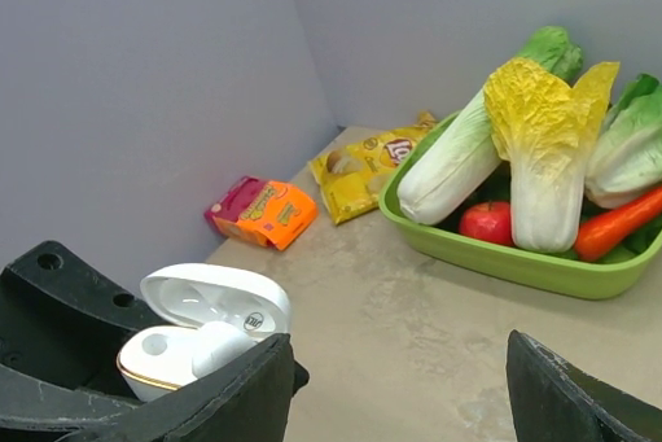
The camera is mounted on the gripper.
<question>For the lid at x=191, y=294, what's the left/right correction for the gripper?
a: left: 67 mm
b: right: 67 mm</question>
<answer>a</answer>
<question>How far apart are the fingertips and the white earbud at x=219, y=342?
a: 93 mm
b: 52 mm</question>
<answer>b</answer>
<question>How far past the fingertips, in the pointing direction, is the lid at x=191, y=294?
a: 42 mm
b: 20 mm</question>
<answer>b</answer>
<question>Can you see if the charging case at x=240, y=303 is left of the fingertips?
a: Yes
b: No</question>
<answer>a</answer>
